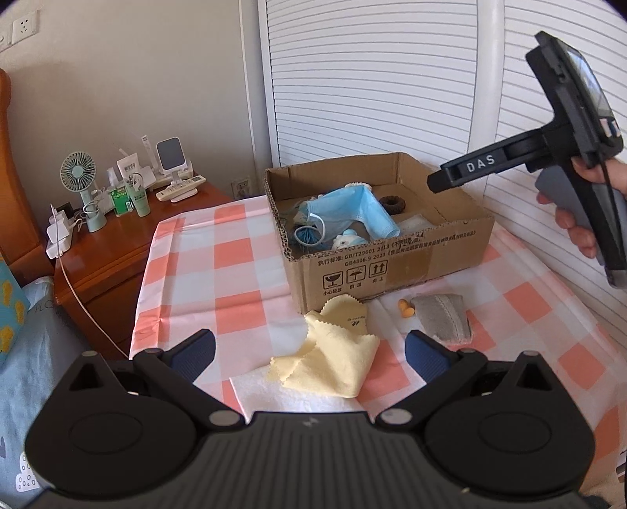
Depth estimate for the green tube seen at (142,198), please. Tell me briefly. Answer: Depth: 24.1 in.
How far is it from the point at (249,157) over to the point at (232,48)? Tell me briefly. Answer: Looks like 17.3 in.
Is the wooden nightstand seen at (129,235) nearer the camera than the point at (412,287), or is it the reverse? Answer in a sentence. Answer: The nearer one is the point at (412,287).
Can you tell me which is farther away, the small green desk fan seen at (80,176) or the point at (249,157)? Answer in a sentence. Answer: The point at (249,157) sits farther back.
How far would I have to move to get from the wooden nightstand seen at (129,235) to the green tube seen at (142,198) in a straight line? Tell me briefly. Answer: 4.1 in
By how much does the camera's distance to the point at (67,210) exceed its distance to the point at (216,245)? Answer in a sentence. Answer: Depth difference is 7.3 in.
